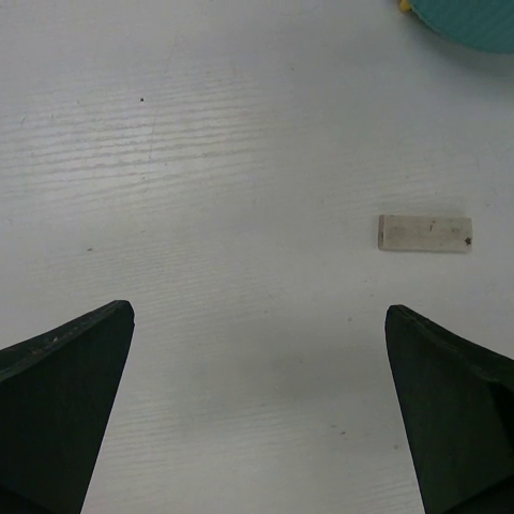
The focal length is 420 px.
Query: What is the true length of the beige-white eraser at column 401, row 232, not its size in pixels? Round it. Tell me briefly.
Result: Lengthwise, the beige-white eraser at column 401, row 232 comes in at around 6 centimeters.
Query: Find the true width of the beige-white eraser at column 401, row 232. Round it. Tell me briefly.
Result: The true width of the beige-white eraser at column 401, row 232 is 2 centimeters.
